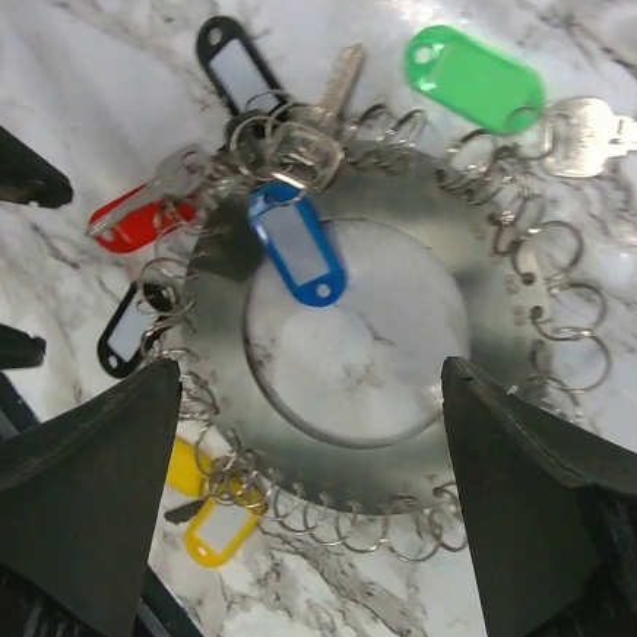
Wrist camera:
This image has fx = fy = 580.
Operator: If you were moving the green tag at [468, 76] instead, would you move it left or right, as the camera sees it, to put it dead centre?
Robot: left
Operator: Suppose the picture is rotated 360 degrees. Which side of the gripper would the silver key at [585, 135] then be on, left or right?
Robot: right
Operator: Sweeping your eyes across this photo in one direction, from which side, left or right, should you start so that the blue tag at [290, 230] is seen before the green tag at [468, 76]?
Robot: left
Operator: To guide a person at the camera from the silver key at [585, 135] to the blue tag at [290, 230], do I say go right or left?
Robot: left
